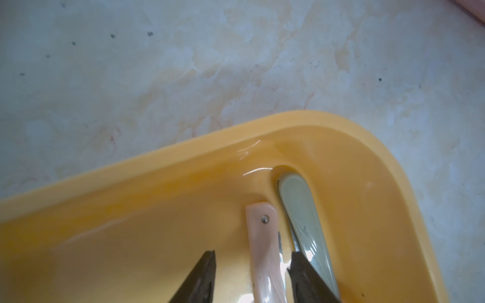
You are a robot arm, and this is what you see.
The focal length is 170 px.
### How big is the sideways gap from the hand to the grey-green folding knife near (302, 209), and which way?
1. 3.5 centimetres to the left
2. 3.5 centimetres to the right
2

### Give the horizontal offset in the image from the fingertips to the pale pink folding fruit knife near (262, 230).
1.0 centimetres to the right

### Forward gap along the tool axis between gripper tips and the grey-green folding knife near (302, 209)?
1.7 centimetres

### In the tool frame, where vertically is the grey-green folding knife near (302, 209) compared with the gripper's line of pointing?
1.3 centimetres up

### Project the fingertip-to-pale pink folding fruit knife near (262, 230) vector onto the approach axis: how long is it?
0.7 centimetres

